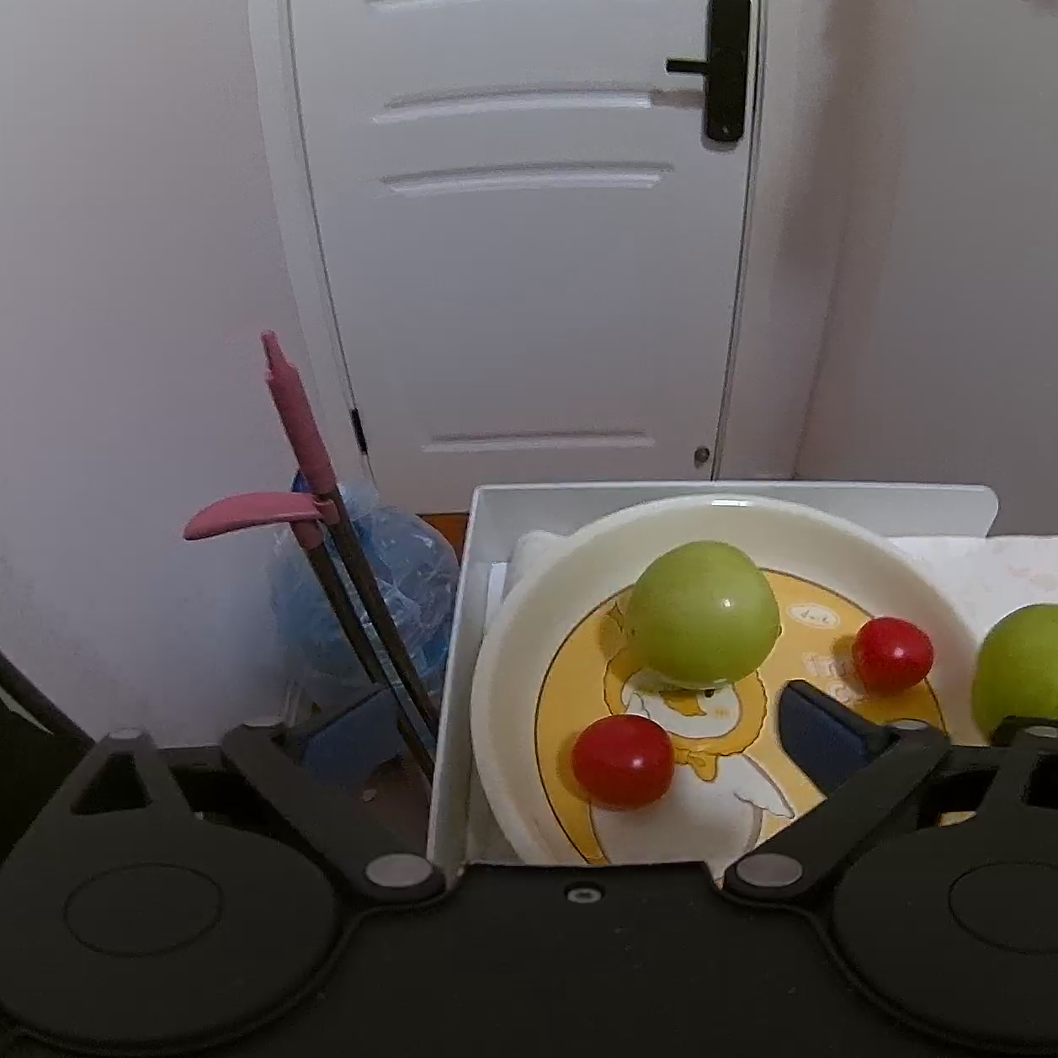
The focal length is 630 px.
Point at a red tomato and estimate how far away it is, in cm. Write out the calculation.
Location: (619, 756)
Opposite edges: (571, 762), (673, 762)
Apparent span = 673 − 571 = 102 px
Physical span ≈ 3.3 cm
Distance from the camera = focal length × physical span ÷ apparent span = 630 × 3.3 ÷ 102 = 20.4 cm
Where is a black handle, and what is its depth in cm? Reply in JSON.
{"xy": [721, 102], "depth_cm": 81.1}
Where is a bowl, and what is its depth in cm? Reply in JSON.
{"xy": [558, 664], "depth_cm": 24.0}
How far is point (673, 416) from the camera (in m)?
1.28
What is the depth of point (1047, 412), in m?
0.54
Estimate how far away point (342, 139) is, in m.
0.84
